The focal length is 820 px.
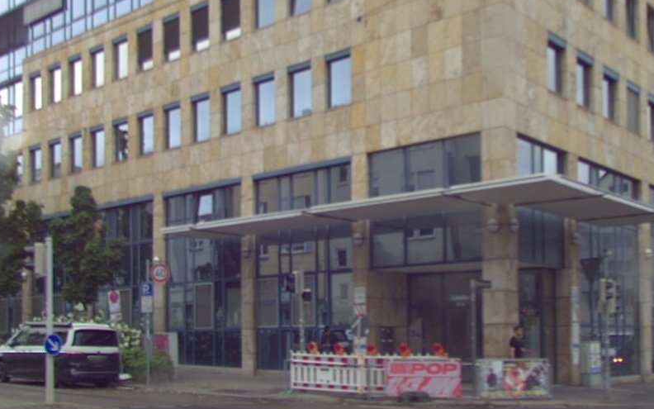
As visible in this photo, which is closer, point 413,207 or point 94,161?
point 413,207

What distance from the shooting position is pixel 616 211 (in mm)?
25401

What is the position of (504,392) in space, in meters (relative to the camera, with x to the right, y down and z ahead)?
(4.41, 4.54, 20.20)

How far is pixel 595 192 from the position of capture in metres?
21.8

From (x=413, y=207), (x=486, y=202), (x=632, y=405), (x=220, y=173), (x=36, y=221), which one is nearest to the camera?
(x=632, y=405)

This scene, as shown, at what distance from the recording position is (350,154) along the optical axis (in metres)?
25.8

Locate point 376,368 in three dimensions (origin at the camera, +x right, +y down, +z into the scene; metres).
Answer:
(1.22, 4.00, 20.34)

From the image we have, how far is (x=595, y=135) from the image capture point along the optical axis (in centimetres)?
2747

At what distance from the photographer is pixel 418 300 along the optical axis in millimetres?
26269

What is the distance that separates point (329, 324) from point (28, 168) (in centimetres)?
2037

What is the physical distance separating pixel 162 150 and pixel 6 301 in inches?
520

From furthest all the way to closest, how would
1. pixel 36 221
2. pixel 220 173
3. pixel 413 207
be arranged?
pixel 36 221, pixel 220 173, pixel 413 207

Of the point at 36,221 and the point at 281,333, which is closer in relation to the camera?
the point at 281,333

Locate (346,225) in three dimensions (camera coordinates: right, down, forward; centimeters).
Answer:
(60, 64, 2595)

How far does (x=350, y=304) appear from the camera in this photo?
2532 cm

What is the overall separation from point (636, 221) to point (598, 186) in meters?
10.1

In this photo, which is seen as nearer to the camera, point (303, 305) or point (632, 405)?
point (632, 405)

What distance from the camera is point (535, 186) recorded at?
20.9 metres

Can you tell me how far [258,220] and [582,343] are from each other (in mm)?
10724

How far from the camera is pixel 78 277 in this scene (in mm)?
28640

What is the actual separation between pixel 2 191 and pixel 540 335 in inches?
866

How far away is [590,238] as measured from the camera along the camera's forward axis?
26.9m

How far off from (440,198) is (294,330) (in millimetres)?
7169
